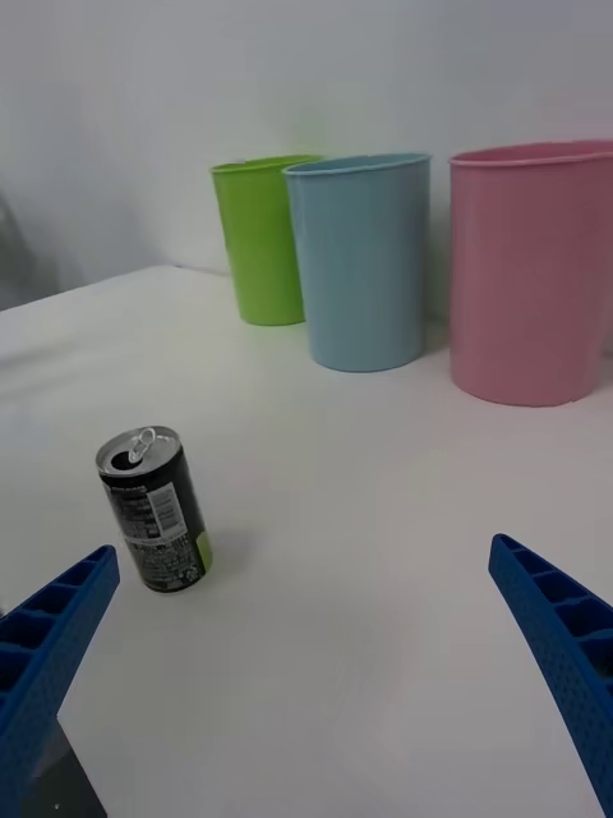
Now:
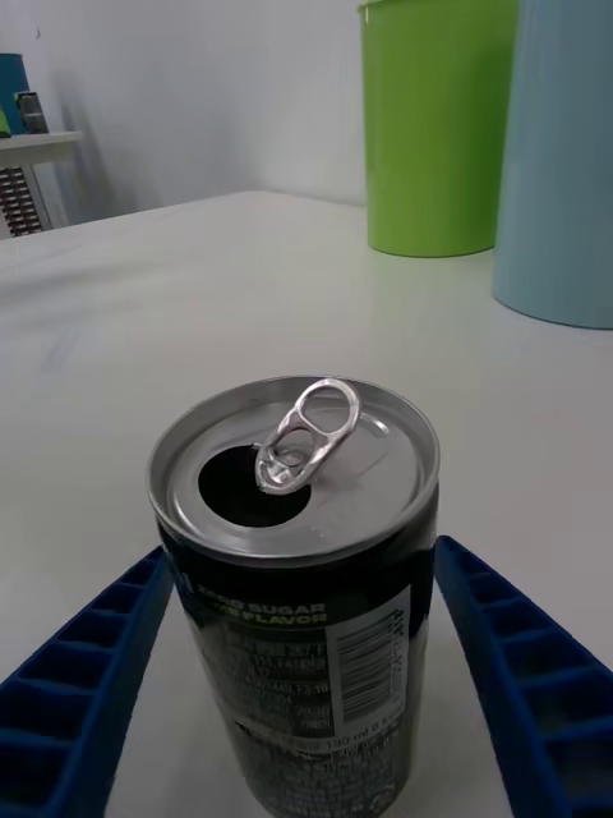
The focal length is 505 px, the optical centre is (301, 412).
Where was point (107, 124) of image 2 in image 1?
[26, 203]
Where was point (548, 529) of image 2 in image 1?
[291, 481]
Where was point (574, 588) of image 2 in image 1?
[293, 503]
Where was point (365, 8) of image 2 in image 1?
[212, 171]
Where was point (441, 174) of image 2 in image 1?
[276, 271]
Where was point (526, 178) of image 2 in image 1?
[308, 286]
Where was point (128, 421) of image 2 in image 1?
[78, 455]
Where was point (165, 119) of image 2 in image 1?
[79, 204]
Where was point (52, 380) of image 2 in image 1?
[24, 436]
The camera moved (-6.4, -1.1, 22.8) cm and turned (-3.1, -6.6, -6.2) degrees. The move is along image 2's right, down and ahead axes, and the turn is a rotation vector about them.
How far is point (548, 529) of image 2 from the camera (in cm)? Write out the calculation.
Match in image 1: (291, 481)
Lens distortion: small
With the camera's turn undone = (291, 481) rotated by (3.1, 6.6, 6.2) degrees = (343, 455)
Disparity in x = 343 - 548 = -205 px
Pixels from centre = 343 - 301 = 42 px
Depth = (focal length * move right - pixels from centre * move ahead) / disparity = (505 * (-6.4) - 42 * 22.8) / (-205) = (-3232 - 957.6) / (-205) = -4189.6 / (-205) = 20.4 cm
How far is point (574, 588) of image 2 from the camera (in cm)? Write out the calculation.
Match in image 1: (293, 503)
Lens distortion: small
With the camera's turn undone = (293, 503) rotated by (3.1, 6.6, 6.2) degrees = (343, 477)
Disparity in x = 343 - 574 = -231 px
Pixels from centre = 343 - 301 = 42 px
Depth = (focal length * move right - pixels from centre * move ahead) / disparity = (505 * (-6.4) - 42 * 22.8) / (-231) = (-3232 - 957.6) / (-231) = -4189.6 / (-231) = 18.1 cm
